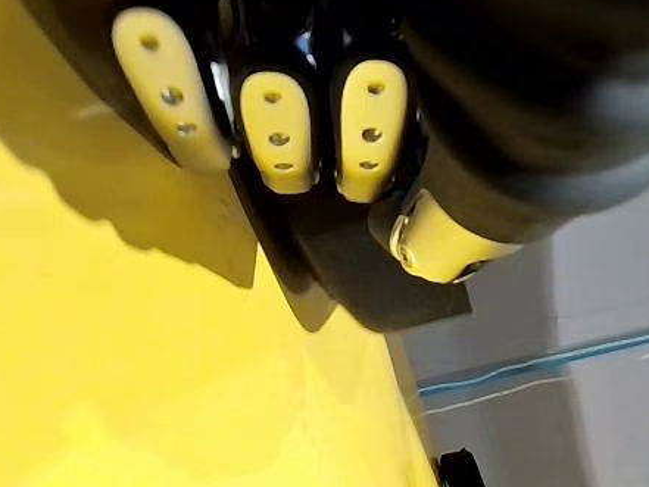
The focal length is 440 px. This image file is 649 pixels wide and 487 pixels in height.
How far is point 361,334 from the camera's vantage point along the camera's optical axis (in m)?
0.18

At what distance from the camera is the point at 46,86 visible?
0.226 ft

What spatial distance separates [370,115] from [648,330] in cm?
95.8

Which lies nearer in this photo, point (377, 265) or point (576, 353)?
point (377, 265)

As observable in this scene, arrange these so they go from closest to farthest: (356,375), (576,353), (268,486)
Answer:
(268,486)
(356,375)
(576,353)

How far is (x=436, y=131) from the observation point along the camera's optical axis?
0.222 feet

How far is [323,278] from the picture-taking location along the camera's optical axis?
0.10 meters

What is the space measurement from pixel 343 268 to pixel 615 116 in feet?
0.19

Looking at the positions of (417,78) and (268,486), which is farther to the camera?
(268,486)

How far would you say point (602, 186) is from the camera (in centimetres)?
6.5

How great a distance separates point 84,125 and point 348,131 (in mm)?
42

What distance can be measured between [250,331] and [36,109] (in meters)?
0.05

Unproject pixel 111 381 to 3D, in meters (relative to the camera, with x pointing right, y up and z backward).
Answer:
(-0.031, -0.020, -0.065)

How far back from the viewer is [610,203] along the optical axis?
69 millimetres

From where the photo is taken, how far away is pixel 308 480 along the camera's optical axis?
0.349 ft

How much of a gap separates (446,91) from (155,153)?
0.05 meters

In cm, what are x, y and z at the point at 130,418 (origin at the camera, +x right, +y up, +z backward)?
(-2.9, -2.6, -6.6)

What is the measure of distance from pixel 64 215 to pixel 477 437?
95.0 centimetres

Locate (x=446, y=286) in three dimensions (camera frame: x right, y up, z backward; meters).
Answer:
(0.031, -0.011, -0.109)

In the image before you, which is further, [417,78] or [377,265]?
[377,265]

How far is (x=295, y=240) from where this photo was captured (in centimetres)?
10.7

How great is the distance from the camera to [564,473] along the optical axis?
2.883 ft

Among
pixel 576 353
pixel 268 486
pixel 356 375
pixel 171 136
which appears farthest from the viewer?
pixel 576 353
